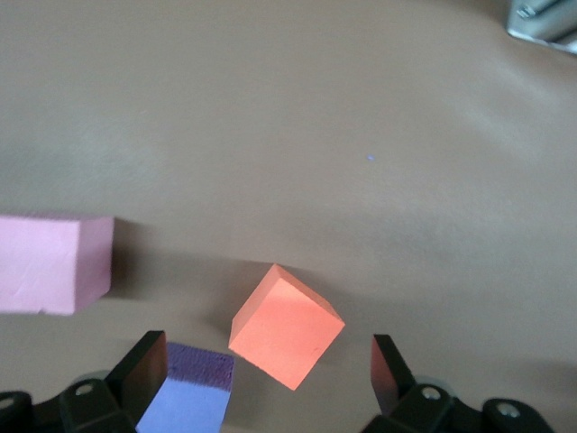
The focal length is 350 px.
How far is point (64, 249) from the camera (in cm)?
23.0
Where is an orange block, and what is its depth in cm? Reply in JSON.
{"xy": [285, 325], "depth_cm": 24.8}
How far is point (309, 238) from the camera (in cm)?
30.6
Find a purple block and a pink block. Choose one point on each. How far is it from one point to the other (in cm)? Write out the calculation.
Purple block: at (191, 400), depth ~ 24.6 cm
Pink block: at (55, 256), depth ~ 23.0 cm
Gap in the image plane ~ 13.5 cm
Depth gap = 24.6 - 23.0 = 1.6 cm
Distance = sqrt(gap in the image plane**2 + depth gap**2) = sqrt(13.5**2 + 1.6**2) = 13.6 cm
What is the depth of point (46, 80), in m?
0.277
